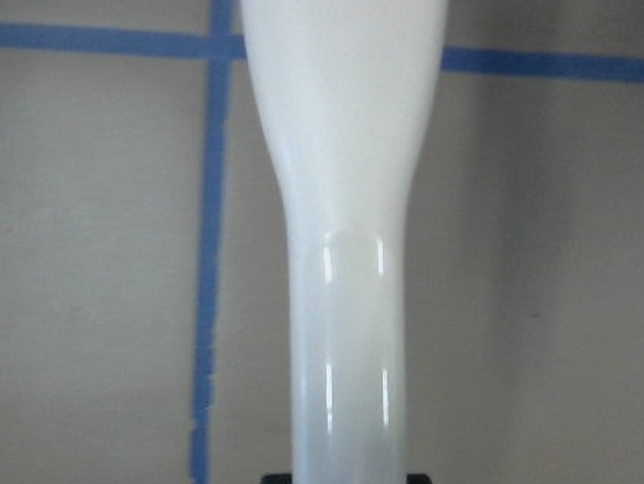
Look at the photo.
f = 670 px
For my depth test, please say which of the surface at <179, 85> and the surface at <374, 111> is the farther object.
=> surface at <179, 85>
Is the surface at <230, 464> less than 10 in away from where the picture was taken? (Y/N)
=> N
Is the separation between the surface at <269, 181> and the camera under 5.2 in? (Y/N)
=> N
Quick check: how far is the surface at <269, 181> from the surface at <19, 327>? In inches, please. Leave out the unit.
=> 5.5
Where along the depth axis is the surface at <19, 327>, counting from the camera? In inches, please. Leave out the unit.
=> 12.3
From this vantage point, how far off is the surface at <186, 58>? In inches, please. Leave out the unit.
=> 11.2
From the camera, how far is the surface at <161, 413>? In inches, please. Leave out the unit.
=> 12.8
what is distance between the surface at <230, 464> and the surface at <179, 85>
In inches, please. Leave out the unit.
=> 7.3
